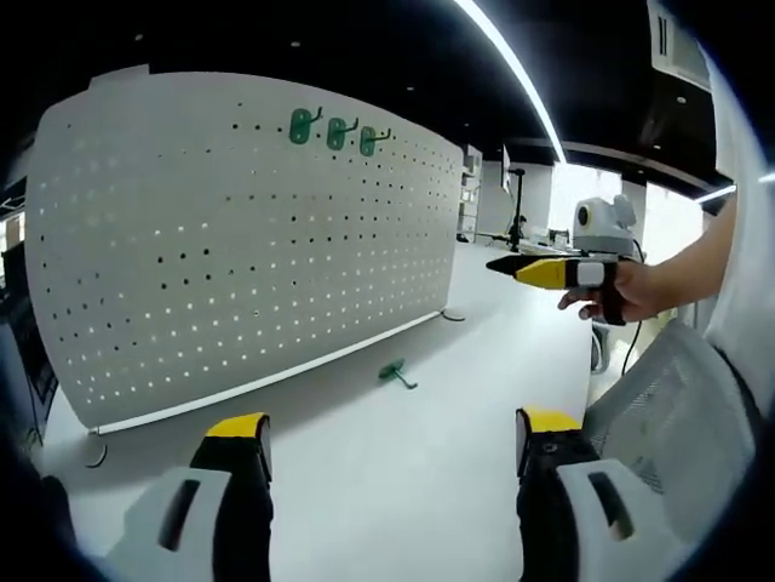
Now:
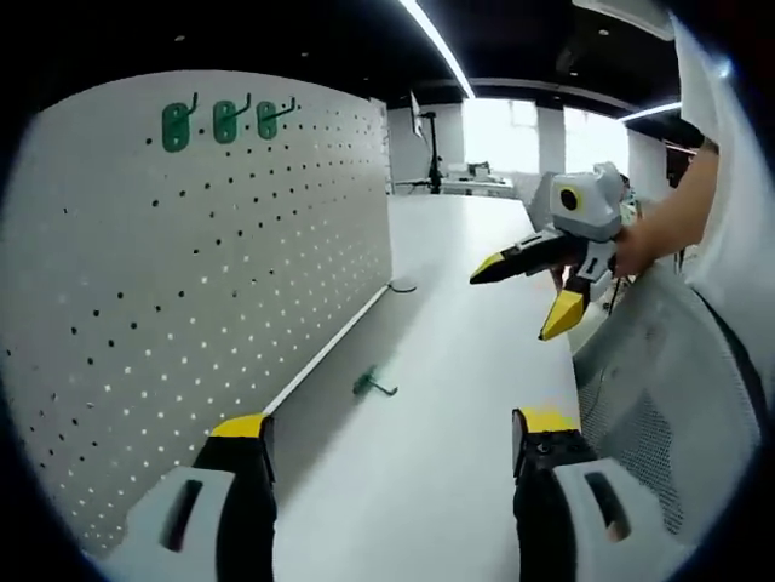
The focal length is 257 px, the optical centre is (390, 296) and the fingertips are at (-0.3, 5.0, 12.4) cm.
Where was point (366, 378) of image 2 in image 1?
[392, 369]
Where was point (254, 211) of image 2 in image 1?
[343, 208]
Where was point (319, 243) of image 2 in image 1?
[388, 250]
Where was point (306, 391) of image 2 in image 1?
[335, 366]
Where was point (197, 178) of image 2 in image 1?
[308, 169]
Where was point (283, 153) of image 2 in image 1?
[376, 170]
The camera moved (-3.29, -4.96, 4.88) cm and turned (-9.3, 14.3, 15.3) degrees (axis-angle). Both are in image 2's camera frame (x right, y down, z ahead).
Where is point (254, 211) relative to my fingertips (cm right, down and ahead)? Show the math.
Same point in image 1: (343, 208)
Lens distortion: too large to triangulate
Depth by eye: about 21.7 cm
Right of the camera: about -13.3 cm
Down from the camera: about -8.3 cm
Offset = (right, down, depth) - fingertips = (-13.3, -8.3, 21.7) - (-0.3, 5.0, 12.4) = (-13.0, -13.3, 9.3) cm
Between the fingers? no
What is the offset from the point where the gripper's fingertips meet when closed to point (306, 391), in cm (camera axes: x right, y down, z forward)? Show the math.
Same point in image 1: (335, 366)
Lens distortion: too large to triangulate
Depth by eye: about 30.1 cm
Right of the camera: about -10.7 cm
Down from the camera: about 12.1 cm
Offset = (right, down, depth) - fingertips = (-10.7, 12.1, 30.1) - (-0.3, 5.0, 12.4) = (-10.4, 7.1, 17.7) cm
Between the fingers? no
